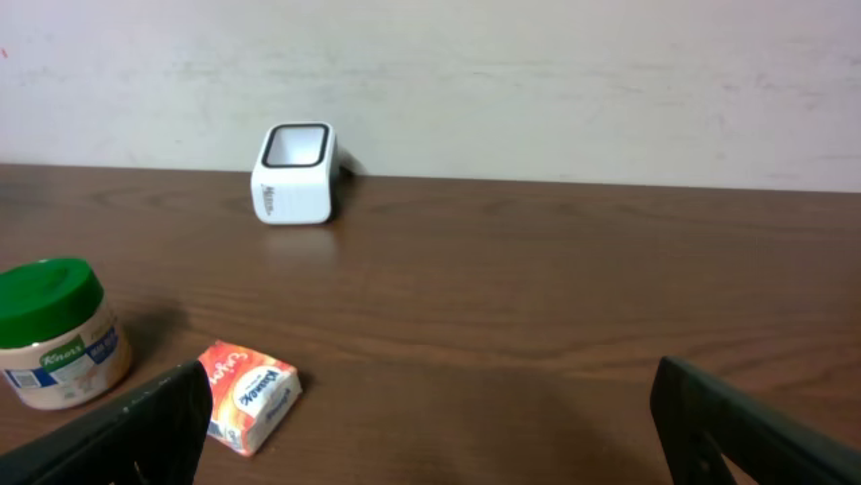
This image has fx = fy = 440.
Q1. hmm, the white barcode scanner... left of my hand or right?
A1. Should be left.

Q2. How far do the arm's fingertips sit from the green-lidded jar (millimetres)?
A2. Approximately 288 mm.

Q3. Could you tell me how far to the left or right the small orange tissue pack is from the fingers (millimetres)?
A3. My estimate is 108 mm to the left.

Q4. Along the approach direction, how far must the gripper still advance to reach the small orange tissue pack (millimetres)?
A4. 138 mm.

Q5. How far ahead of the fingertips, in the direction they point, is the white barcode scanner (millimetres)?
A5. Still 391 mm.

